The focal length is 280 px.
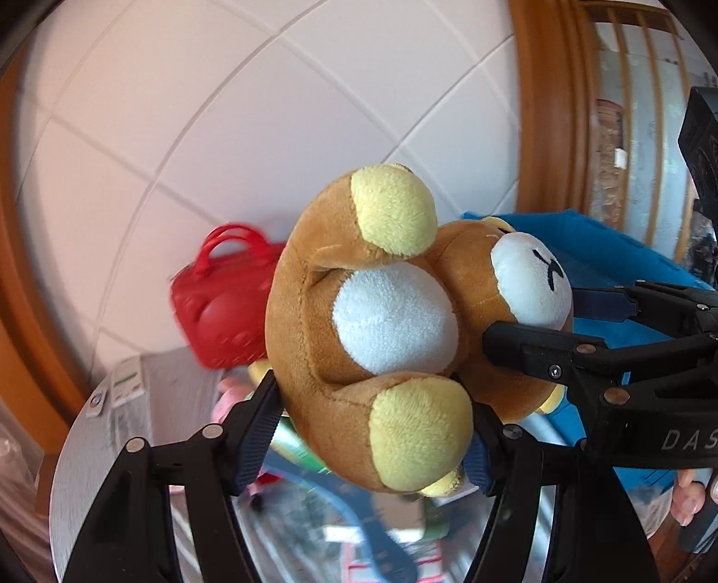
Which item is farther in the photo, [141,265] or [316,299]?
[141,265]

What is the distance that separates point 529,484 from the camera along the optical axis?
1.90 inches

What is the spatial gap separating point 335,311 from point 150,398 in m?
0.623

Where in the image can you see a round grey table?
(85, 451)

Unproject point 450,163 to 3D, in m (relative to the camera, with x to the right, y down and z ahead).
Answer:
(0.245, -0.347, 0.679)

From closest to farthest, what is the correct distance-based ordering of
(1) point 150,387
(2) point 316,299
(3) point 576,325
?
(2) point 316,299
(3) point 576,325
(1) point 150,387

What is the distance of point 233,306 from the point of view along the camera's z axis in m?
0.453

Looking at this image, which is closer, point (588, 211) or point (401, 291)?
point (401, 291)

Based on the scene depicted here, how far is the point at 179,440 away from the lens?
383mm

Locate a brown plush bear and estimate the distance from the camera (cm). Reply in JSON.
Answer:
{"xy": [384, 322], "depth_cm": 8.8}

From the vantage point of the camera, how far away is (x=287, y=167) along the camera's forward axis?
1.799ft

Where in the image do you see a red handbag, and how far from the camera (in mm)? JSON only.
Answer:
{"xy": [219, 313], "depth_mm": 450}

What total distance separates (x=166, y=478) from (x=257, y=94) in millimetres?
626

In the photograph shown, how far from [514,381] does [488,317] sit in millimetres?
30

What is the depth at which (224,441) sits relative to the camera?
0.068 m

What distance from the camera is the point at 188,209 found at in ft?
1.640

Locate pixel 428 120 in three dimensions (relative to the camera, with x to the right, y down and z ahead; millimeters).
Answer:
(174, -434, 604)

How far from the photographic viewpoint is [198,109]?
0.414 m

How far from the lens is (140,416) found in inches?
16.15
